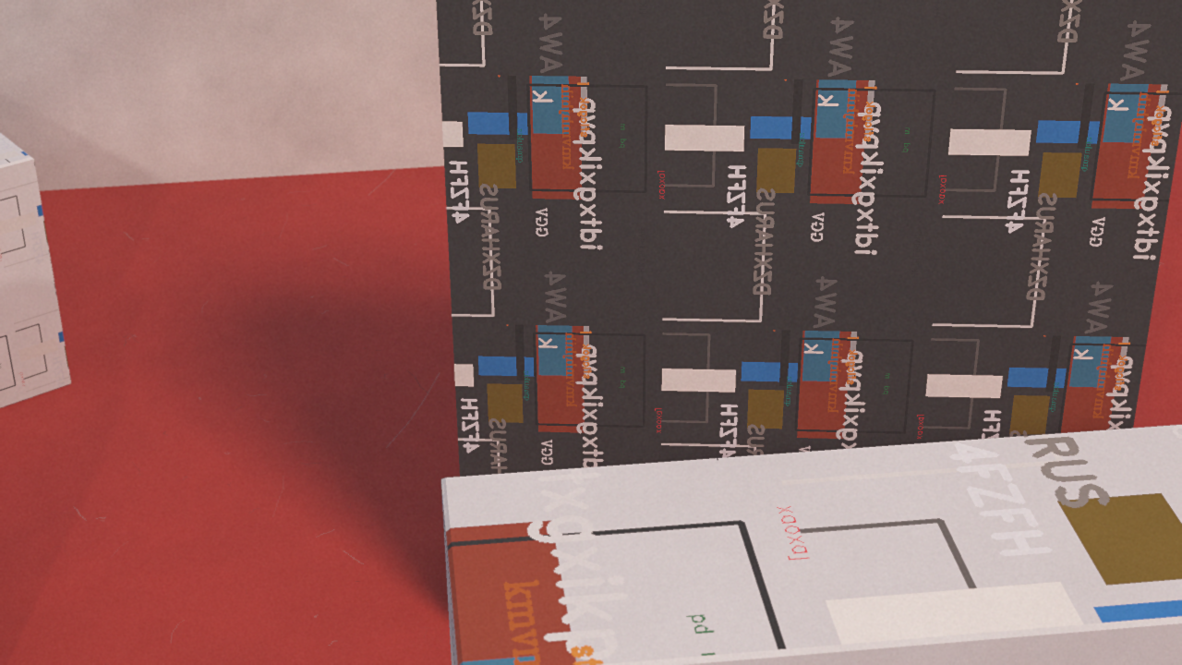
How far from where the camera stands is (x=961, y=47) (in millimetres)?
515

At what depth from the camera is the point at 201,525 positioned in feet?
2.24

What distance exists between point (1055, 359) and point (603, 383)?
0.14 meters

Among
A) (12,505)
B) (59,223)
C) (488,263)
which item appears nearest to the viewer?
(488,263)

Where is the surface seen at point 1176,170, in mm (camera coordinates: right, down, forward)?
(292, -81, 941)

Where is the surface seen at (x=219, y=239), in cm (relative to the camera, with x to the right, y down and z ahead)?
(-17.3, -4.3, 88.2)

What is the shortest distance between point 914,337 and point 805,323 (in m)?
0.03

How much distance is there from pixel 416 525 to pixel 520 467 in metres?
0.10

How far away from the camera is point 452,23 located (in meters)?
0.52

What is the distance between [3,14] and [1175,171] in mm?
572

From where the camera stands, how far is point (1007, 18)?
1.674 feet

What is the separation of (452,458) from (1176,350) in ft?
1.01

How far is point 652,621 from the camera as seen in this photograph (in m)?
0.31

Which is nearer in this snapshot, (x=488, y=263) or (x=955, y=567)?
(x=955, y=567)

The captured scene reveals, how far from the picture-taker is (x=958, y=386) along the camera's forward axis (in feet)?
1.86

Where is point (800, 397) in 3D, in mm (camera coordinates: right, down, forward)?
(63, 20, 573)

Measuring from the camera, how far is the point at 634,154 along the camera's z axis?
0.54 meters

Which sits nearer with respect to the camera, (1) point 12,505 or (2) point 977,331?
(2) point 977,331

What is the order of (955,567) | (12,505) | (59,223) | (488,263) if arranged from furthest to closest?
(59,223)
(12,505)
(488,263)
(955,567)

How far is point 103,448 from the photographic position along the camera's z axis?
2.386 ft

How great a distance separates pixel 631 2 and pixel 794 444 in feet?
0.49

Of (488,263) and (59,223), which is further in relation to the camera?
(59,223)

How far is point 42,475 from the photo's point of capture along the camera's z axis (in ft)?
2.33
